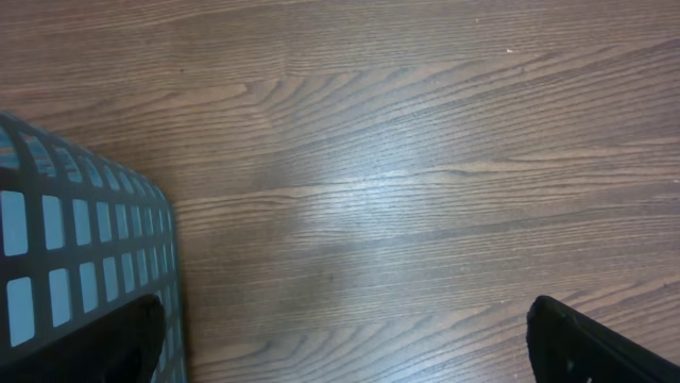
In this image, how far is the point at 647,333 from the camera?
400mm

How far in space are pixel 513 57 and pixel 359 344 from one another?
0.380 metres

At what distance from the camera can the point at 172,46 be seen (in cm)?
38.9

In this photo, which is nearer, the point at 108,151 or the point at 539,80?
the point at 108,151

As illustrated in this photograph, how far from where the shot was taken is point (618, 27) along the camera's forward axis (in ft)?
1.384

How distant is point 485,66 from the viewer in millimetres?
409

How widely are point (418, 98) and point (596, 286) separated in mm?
304

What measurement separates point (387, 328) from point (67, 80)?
45.1 cm

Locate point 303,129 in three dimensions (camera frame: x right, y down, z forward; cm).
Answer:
(-4.4, -7.2, 39.2)

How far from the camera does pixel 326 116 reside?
0.395 meters

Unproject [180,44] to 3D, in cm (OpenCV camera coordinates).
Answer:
(-18.4, -16.9, 39.0)

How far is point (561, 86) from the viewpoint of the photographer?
16.25 inches

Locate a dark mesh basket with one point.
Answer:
(64,255)

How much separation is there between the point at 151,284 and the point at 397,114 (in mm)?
301

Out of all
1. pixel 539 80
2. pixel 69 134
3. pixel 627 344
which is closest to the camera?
pixel 627 344

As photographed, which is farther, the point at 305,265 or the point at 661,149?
the point at 661,149

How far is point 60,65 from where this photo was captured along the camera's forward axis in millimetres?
381

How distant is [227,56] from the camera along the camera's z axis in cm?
39.2
